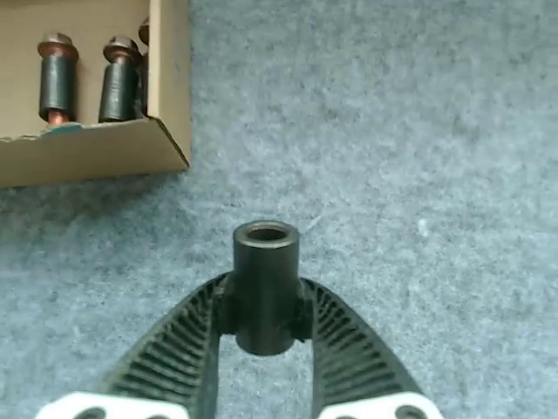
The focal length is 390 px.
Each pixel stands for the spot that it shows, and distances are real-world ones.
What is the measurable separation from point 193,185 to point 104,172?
47 mm

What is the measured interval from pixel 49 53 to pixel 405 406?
249mm

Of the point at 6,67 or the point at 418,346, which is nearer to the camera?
the point at 418,346

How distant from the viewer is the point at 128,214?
0.685ft

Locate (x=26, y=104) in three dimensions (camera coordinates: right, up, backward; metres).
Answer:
(-0.155, 0.062, -0.232)

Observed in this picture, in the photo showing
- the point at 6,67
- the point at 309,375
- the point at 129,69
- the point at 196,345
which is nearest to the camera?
the point at 196,345

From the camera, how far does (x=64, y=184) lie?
0.216 m

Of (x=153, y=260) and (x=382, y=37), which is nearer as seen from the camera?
(x=153, y=260)

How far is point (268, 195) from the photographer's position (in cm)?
20.8

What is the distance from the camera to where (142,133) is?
0.176 metres

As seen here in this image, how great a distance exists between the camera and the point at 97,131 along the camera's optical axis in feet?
0.561

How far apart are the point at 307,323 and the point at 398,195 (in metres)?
0.114

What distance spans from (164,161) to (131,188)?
0.085 ft

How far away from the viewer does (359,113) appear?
22.1 cm

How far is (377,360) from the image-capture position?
8.7 centimetres

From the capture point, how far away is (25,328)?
0.631 feet

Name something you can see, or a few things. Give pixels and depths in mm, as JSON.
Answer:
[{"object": "short dark cylindrical metal sleeve", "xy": [264, 288], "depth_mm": 106}]

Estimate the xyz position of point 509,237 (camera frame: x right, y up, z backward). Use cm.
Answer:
(10.9, -1.4, -19.4)
